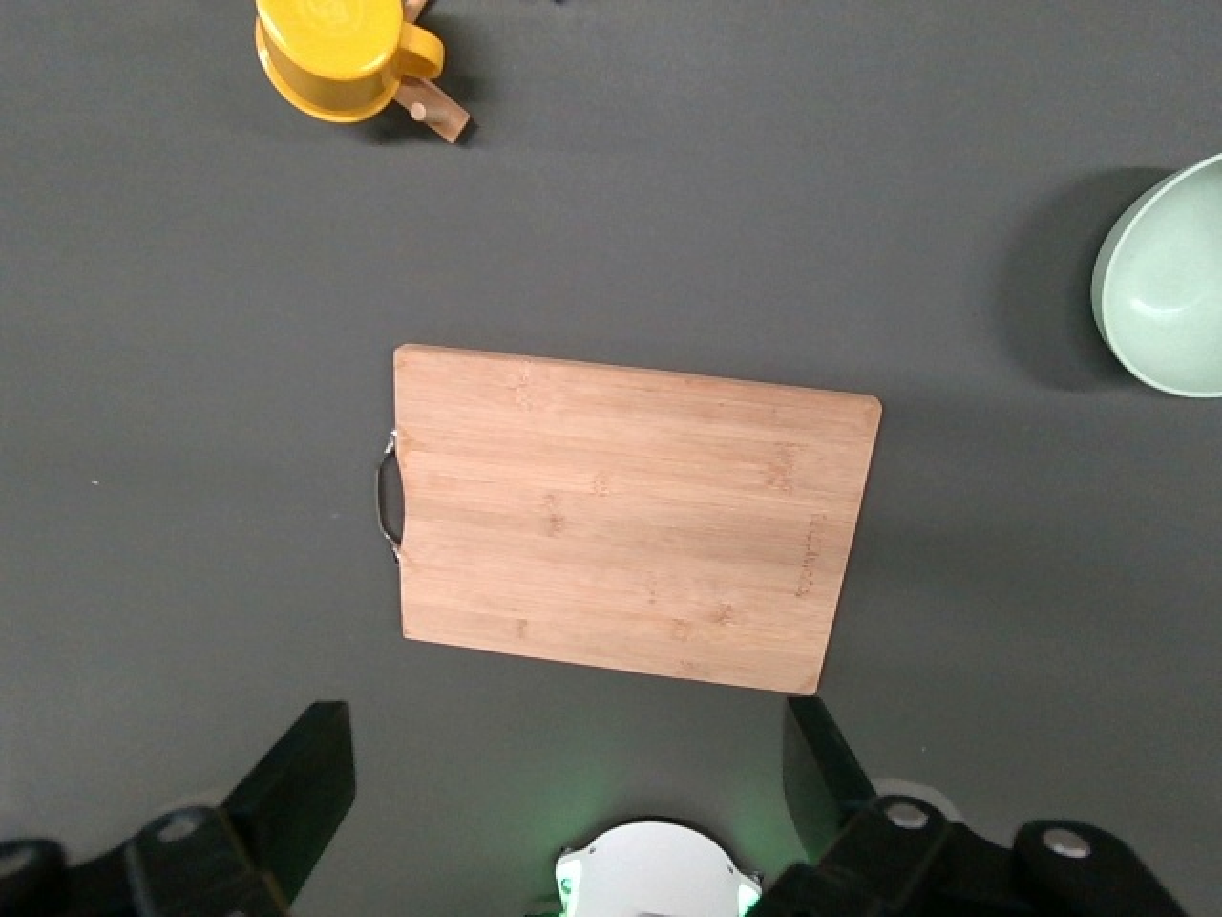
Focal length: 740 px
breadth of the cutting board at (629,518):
33 cm
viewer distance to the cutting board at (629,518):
53 cm
